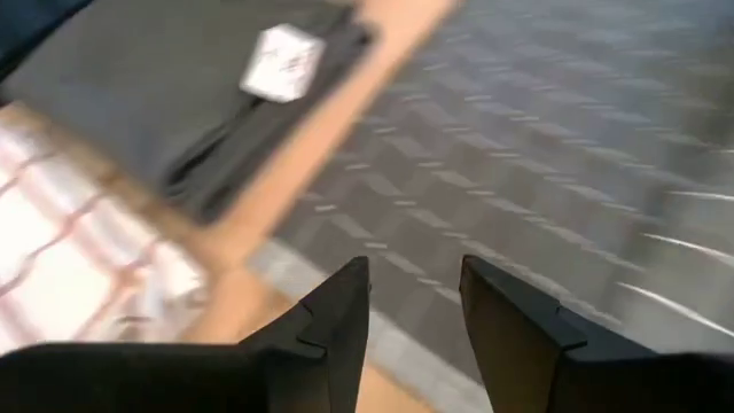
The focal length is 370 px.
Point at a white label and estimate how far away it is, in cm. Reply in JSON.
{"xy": [287, 56], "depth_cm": 25.2}
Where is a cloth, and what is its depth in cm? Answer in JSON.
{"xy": [131, 75], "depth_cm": 27.5}
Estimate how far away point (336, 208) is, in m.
0.230
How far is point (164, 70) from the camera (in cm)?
27.4
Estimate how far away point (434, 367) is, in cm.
18.3
